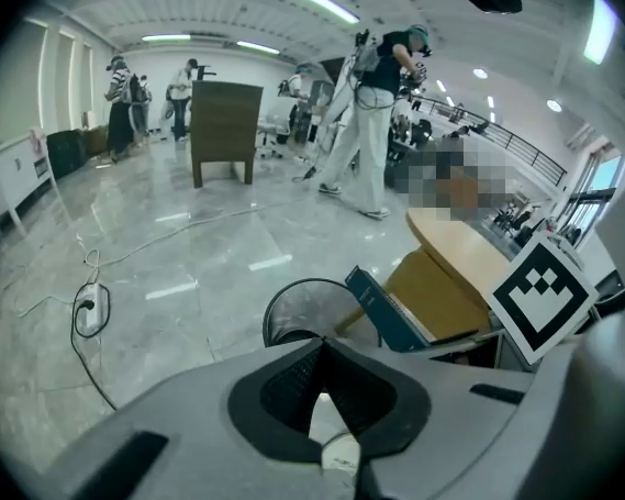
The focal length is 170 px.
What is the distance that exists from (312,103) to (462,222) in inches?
219.31

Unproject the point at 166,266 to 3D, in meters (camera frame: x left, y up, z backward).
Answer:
(0.610, -0.063, -0.570)

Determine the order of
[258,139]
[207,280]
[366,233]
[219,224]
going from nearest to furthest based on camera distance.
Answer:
[207,280]
[219,224]
[366,233]
[258,139]

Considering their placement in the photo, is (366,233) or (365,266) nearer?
(365,266)

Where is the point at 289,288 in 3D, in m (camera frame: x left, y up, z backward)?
(0.050, -0.082, -0.349)

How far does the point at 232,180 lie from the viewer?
1.305 m

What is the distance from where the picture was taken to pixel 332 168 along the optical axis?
1419mm

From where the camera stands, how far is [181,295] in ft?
1.666

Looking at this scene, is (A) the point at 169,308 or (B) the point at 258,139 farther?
(B) the point at 258,139

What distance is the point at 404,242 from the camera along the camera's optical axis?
1.237 metres

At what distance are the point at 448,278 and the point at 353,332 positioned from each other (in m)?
0.429

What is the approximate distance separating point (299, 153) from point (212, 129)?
87.71 inches

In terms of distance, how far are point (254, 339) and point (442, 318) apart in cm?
50.7

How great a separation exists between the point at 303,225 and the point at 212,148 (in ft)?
2.767

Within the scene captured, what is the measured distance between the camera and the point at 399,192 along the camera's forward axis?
2576mm

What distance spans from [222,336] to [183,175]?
4.891 ft

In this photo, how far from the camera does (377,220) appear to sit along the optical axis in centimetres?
140.4

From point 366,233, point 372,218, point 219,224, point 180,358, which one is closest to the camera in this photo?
point 180,358

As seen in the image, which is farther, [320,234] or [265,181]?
[265,181]

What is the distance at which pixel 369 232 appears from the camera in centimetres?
119.5

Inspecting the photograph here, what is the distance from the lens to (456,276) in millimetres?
209

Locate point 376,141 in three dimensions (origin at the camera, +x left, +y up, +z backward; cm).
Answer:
(-46.3, 81.1, -106.7)

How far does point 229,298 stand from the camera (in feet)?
1.825
